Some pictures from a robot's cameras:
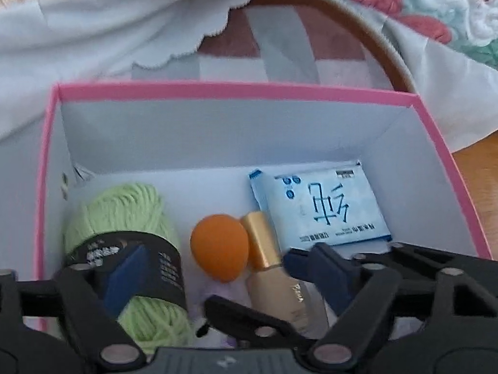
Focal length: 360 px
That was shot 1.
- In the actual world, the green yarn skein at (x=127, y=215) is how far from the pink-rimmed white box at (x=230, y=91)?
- About 0.102 m.
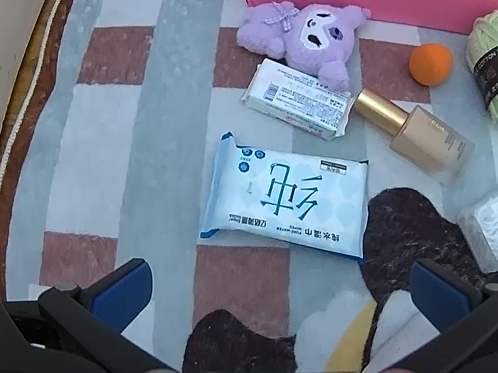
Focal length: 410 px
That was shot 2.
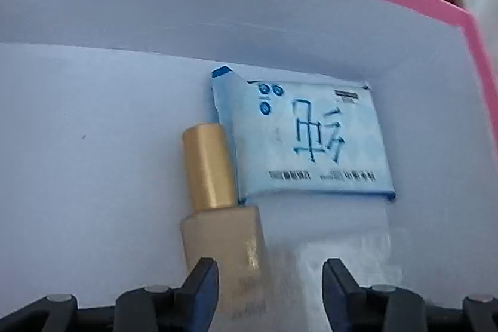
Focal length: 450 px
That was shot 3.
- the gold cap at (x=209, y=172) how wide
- Looks like 0.024 m.
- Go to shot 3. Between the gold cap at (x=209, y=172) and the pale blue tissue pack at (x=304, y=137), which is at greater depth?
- Farther: the pale blue tissue pack
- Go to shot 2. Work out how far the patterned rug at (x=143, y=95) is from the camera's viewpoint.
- Somewhere near 0.341 m.
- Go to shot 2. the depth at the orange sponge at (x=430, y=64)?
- Roughly 0.343 m.
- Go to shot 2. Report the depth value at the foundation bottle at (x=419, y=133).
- That's 0.317 m.
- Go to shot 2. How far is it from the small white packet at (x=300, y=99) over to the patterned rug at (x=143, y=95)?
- I get 0.138 m.
